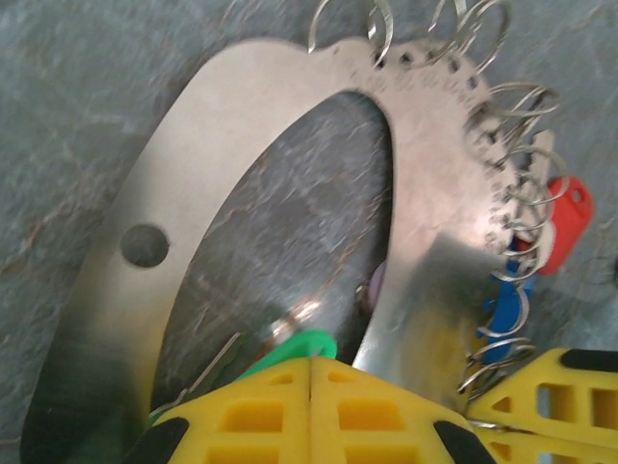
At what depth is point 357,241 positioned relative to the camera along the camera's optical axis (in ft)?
0.363

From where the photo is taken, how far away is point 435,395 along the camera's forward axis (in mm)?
122

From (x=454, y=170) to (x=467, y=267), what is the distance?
31 millimetres

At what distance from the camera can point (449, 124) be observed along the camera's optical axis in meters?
0.119

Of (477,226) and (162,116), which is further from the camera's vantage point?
(477,226)

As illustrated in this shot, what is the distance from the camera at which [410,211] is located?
0.372ft

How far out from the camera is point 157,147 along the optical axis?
0.267ft

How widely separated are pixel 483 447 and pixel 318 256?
5.8 cm

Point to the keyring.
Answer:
(429, 222)

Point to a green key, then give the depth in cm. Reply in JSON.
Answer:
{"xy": [302, 345], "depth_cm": 9.7}

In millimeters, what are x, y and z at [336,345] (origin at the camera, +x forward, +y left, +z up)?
(111, -8, -32)

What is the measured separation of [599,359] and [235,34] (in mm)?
132

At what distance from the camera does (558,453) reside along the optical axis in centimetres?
11.0

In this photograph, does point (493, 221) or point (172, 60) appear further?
point (493, 221)

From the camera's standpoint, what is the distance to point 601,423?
0.361 feet

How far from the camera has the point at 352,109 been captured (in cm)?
10.5

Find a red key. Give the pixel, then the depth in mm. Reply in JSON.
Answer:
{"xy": [569, 216], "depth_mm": 156}

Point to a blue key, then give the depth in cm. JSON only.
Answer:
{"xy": [505, 317], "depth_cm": 13.3}

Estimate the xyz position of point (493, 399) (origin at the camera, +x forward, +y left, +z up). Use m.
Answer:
(0.125, -0.059, -0.054)

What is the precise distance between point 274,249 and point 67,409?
2.14 inches

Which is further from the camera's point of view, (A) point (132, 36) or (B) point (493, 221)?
(B) point (493, 221)
